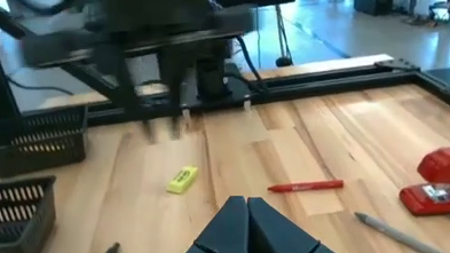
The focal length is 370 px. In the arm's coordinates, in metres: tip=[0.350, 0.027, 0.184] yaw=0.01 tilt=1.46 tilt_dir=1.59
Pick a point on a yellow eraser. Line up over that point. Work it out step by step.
Yellow eraser: at (182, 178)
Going straight down, the gripper lands: below the image
Offset right in the image: about -0.066 m
Offset up in the image: about 0.319 m
Image right, in the arm's axes = (cos(yaw), sin(yaw)) = (cos(0.01), sin(0.01)) = (1.000, 0.010)
Image up, in the arm's axes = (-sin(yaw), cos(yaw)) = (-0.010, 1.000)
Move = offset right * image right + offset up * image up = -0.066 * (1.000, 0.010) + 0.319 * (-0.010, 1.000) = (-0.069, 0.318) m
New position = tip + move = (0.350, 0.027) + (-0.069, 0.318) = (0.281, 0.345) m
Distance to move = sqrt((-0.069)^2 + 0.318^2) = 0.325 m
Lined up before moving (within 0.02 m)? 0.325 >= 0.02, so no
